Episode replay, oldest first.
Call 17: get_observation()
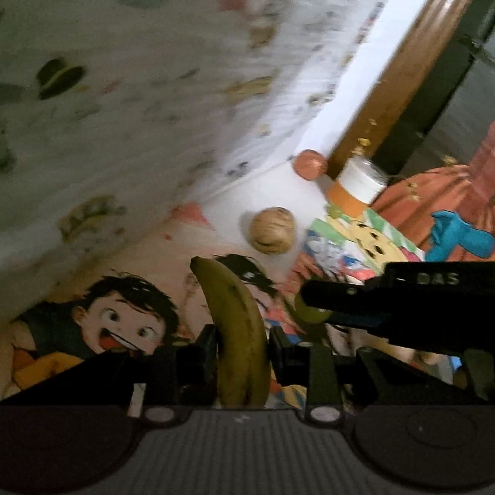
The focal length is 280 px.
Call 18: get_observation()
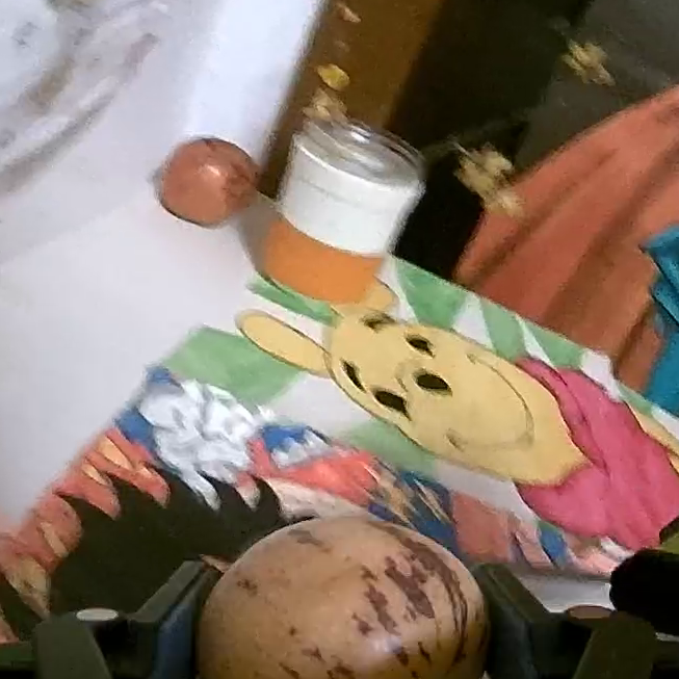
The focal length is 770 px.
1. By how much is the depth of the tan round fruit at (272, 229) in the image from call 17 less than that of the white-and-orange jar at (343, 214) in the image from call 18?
17.0 centimeters
